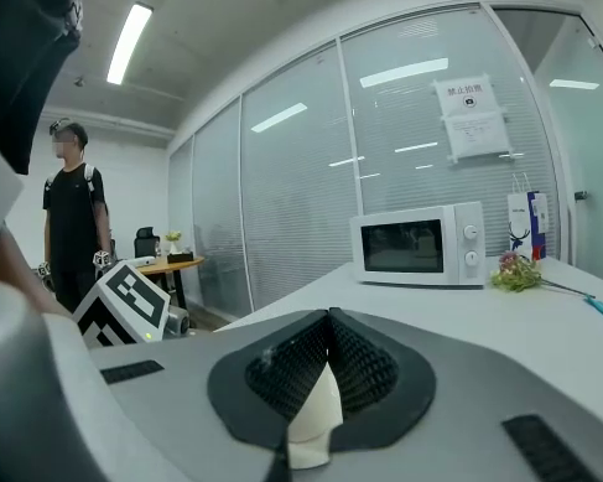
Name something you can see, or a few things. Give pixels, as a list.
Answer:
- person (67, 213)

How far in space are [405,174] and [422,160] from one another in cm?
11.6

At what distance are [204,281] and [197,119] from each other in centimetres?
216.3

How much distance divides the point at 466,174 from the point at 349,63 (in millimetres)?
1028

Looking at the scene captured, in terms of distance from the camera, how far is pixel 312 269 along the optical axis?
127.4 cm

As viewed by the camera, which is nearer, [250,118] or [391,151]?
[391,151]

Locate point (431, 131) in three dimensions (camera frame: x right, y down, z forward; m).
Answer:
(0.654, -0.549, 0.718)

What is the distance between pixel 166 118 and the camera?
2.840m

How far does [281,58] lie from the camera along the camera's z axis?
1226 millimetres

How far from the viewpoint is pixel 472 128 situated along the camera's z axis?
1.923 ft

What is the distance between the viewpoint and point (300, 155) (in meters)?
1.220

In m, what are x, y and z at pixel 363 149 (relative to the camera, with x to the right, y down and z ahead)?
(0.347, -0.524, 0.954)

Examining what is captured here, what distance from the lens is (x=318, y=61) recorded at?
3.378 feet

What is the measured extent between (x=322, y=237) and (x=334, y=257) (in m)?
0.149

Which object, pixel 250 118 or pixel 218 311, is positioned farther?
pixel 218 311

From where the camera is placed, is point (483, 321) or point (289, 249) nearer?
point (483, 321)

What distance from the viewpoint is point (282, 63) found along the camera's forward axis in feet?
3.930

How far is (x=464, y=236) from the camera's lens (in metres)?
0.391
